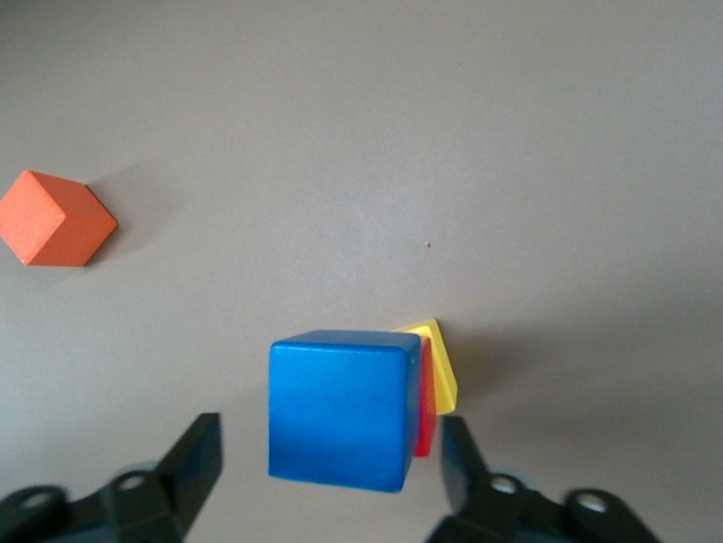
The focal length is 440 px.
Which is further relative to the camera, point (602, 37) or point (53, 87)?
point (53, 87)

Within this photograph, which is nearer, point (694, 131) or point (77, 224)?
point (694, 131)

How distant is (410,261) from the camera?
0.297m

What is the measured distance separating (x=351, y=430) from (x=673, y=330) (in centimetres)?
22.5

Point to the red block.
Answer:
(427, 396)

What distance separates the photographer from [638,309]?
26.3cm

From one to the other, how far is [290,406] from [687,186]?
0.264 m

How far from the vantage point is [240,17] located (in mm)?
331

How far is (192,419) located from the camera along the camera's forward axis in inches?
13.15

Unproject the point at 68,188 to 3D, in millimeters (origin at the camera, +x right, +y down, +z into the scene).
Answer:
(-229, -66, 334)

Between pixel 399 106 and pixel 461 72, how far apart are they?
4.6 centimetres

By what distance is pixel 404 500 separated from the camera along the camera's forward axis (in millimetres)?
294

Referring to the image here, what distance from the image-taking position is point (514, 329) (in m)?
0.280

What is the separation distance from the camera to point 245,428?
32.3 centimetres

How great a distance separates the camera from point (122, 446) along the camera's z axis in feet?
1.145

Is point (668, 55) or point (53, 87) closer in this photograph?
point (668, 55)

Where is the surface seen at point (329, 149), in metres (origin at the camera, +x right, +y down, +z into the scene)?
(-0.025, -0.088, 0.312)

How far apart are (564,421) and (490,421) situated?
0.045 meters
